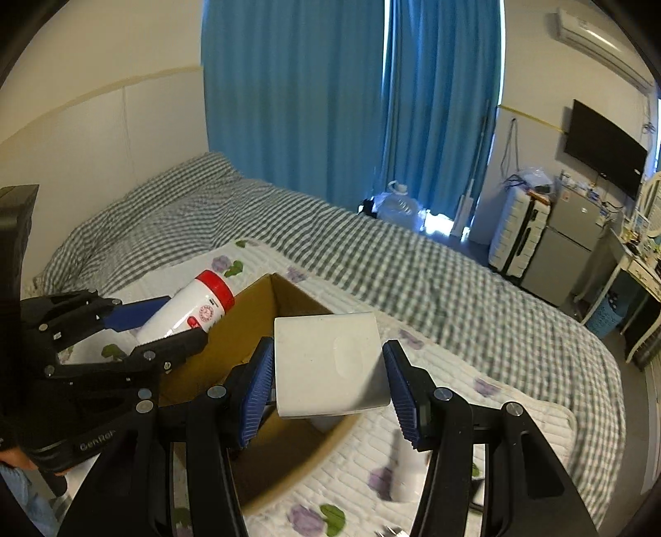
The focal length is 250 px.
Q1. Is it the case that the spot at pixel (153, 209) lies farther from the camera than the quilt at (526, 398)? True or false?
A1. True.

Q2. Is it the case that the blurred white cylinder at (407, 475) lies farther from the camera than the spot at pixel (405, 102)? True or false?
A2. False.

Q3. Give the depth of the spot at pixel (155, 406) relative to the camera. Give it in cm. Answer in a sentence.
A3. The estimated depth of the spot at pixel (155, 406) from the camera is 6.1 cm.

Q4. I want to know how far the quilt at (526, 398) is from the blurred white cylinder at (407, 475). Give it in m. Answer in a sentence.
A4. The real-world distance between the quilt at (526, 398) and the blurred white cylinder at (407, 475) is approximately 0.226 m.

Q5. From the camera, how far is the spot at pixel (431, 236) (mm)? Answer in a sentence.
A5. In this image, the depth of the spot at pixel (431, 236) is roughly 1981 mm.

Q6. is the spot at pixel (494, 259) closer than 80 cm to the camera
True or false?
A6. False.

